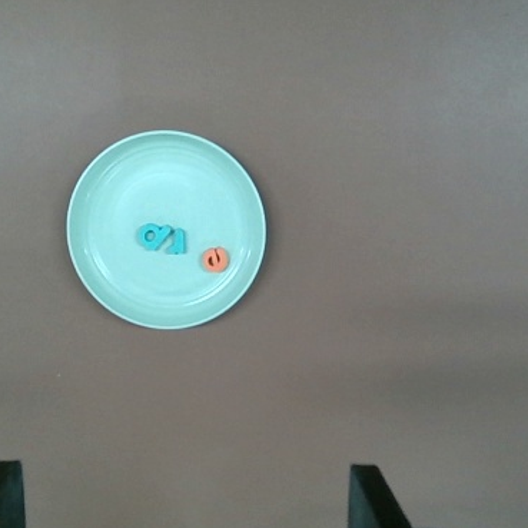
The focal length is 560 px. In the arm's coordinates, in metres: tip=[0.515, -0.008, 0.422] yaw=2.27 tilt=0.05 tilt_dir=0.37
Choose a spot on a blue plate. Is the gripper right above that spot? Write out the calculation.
Blue plate: at (159, 179)
Where the gripper would land: (220, 267)
Error right in the picture ≈ -0.060 m
Error up in the picture ≈ 0.090 m
Picture right, in the arm's axes = (cos(yaw), sin(yaw)) = (cos(2.27), sin(2.27)) = (-0.644, 0.765)
Picture up, in the arm's axes = (-sin(yaw), cos(yaw)) = (-0.765, -0.644)
Move = error right × picture right + error up × picture up = -0.060 × (-0.644, 0.765) + 0.090 × (-0.765, -0.644) = (-0.030, -0.104) m
New position = tip + move = (0.515, -0.008) + (-0.030, -0.104) = (0.485, -0.112) m
Distance to move = √((-0.030)² + (-0.104)²) = 0.108 m
Lined up (within 0.02 m)? 0.108 ≥ 0.02, so no
